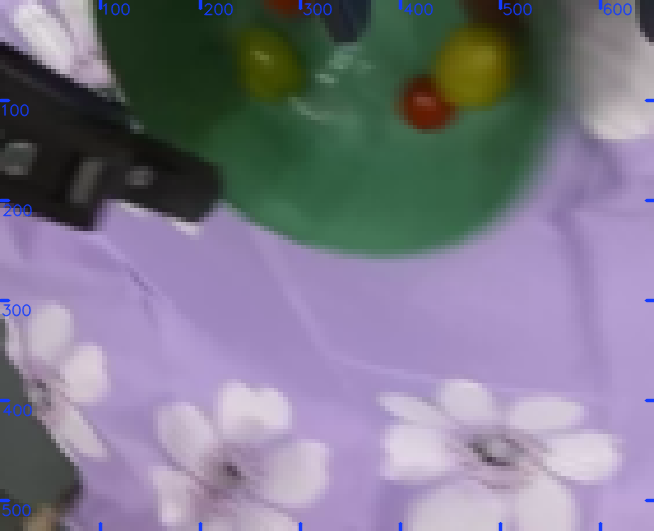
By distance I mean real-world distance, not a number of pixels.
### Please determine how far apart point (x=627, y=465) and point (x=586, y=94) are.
39.4 centimetres.

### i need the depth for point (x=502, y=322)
39.4 centimetres.

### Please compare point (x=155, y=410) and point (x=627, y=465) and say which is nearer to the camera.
Point (x=627, y=465).

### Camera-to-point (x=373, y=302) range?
44.9 centimetres.

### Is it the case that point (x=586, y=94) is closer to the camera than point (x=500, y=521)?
Yes.

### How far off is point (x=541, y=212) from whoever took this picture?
29.9 centimetres.

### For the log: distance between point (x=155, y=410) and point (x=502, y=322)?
47.1 centimetres.

